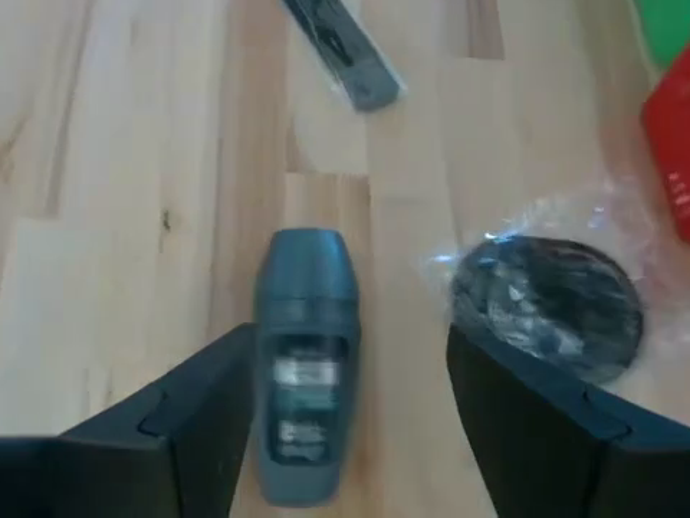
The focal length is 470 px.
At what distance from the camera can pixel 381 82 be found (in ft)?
0.87

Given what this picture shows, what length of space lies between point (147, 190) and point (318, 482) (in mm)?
158

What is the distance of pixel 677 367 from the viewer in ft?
0.79

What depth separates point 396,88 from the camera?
266 mm

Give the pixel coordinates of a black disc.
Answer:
(549, 294)

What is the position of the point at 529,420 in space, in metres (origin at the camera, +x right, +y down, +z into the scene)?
(0.029, 0.026, 0.075)

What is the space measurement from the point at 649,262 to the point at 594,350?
64 millimetres

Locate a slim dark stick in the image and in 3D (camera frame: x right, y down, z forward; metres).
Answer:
(338, 56), at (-0.004, -0.116, 0.267)

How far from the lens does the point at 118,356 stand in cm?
20.3

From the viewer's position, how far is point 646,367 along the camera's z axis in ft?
0.78

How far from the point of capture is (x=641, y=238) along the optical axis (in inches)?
10.22

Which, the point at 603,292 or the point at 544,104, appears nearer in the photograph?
the point at 603,292

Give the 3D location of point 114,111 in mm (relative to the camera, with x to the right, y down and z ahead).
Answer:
(-122, -78, 239)

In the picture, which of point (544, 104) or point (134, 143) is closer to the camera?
point (134, 143)

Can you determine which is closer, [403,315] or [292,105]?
[403,315]

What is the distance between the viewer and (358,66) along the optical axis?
0.875 ft

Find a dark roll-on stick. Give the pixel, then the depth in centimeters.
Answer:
(305, 361), 17.6 centimeters

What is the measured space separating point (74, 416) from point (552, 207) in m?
0.26

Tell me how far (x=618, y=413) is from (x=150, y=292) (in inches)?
7.71

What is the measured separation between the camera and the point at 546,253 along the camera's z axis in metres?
0.24
